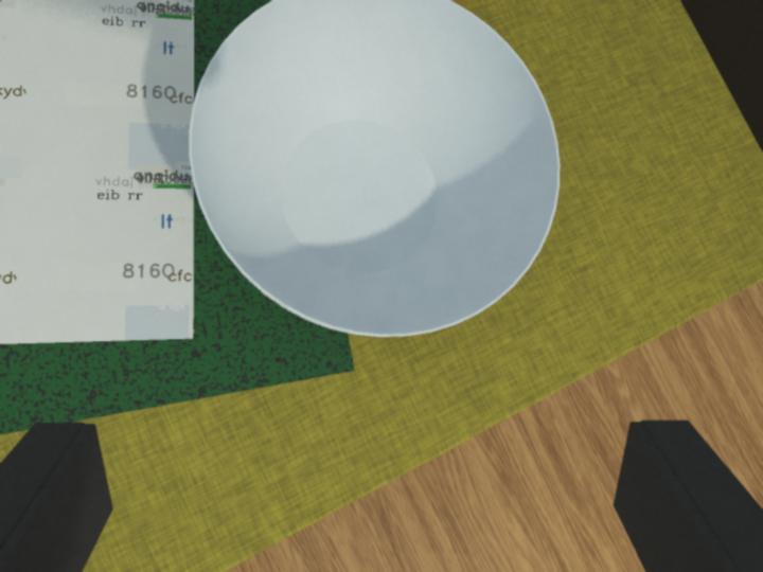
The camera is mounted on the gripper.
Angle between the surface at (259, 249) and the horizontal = 52 deg
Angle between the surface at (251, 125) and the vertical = 39 deg
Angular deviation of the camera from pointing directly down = 15 deg
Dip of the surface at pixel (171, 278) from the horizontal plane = 0 deg
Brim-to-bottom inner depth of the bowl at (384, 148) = 63 millimeters
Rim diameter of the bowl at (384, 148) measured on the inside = 164 millimeters
